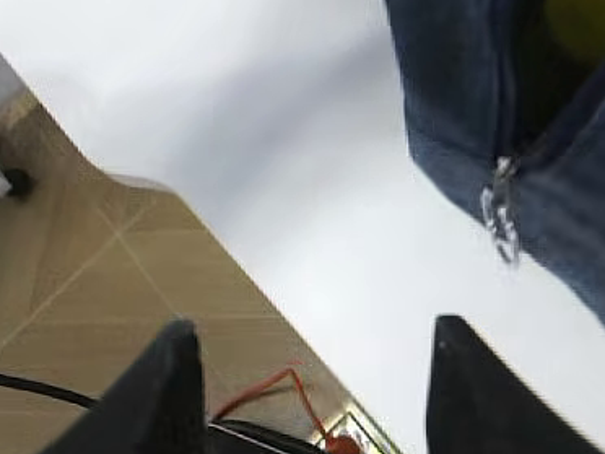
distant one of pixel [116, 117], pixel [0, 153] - pixel [0, 153]
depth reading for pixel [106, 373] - 128 centimeters
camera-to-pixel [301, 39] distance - 43 centimeters
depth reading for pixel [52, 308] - 135 centimeters
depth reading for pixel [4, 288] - 140 centimeters
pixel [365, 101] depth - 40 centimeters
